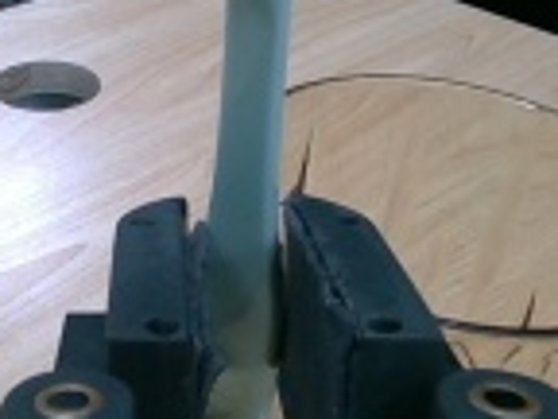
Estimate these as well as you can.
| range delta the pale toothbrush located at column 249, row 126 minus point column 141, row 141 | -9.7 in |
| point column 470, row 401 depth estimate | 2.9 in |
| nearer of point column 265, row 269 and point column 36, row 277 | point column 265, row 269 |
